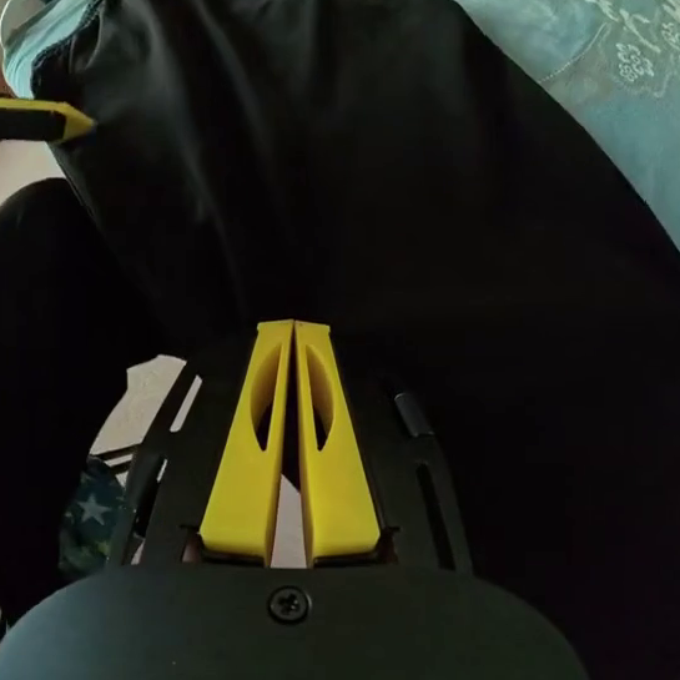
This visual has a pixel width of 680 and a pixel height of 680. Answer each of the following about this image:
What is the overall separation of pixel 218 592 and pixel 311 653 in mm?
17

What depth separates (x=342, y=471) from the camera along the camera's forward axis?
0.075 meters

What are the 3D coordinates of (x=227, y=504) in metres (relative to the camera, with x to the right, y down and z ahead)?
(-0.022, 0.033, 0.064)

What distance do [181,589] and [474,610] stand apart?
48 millimetres

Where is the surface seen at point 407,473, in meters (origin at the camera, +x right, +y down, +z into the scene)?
(0.016, 0.029, 0.075)

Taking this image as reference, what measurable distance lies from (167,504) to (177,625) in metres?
0.027

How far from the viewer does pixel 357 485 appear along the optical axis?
72mm

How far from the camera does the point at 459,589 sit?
1.93 inches

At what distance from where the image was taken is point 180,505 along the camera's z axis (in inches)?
2.41

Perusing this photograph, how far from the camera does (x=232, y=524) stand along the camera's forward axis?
6.1 centimetres

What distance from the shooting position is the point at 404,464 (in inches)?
3.03

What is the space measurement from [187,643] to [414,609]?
0.035 m

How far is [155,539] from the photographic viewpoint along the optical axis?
5.4 cm

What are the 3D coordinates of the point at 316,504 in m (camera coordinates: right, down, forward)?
(-0.004, 0.033, 0.067)

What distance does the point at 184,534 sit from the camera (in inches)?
2.23

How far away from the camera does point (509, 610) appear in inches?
1.83

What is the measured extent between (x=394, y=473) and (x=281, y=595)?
0.120 feet
